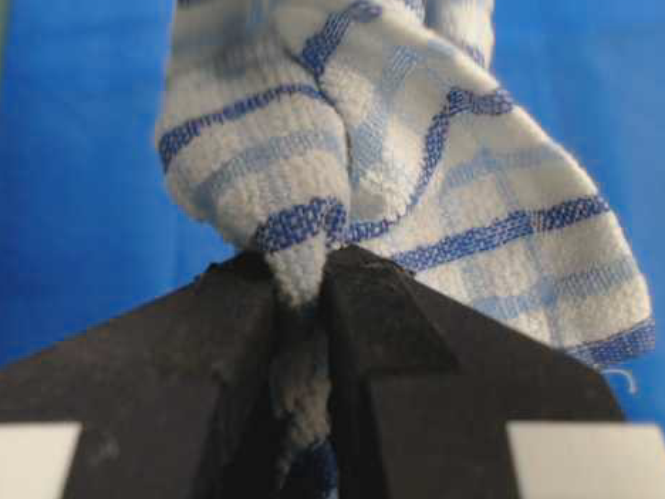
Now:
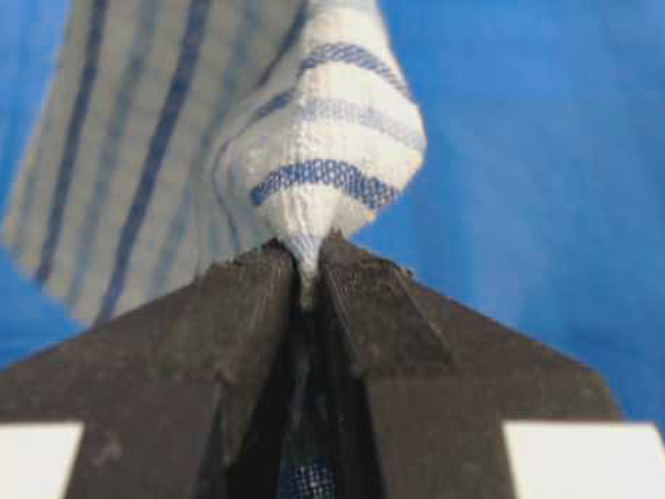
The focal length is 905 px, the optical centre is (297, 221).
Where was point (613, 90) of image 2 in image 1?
out of view
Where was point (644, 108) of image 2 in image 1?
out of view
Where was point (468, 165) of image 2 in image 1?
[615, 92]
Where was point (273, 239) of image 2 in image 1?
moved
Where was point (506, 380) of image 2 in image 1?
on the gripper
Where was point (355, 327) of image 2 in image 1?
on the gripper
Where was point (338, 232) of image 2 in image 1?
moved
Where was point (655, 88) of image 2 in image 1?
out of view
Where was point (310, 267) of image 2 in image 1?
moved
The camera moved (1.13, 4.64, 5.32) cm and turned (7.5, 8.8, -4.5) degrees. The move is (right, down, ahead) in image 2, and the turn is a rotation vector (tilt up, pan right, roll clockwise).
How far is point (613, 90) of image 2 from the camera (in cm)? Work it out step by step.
Same point in image 1: out of view, so can't triangulate
Depth ≈ 65.2 cm
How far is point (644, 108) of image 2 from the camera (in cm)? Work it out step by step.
Same point in image 1: out of view, so can't triangulate
Depth ≈ 64.1 cm
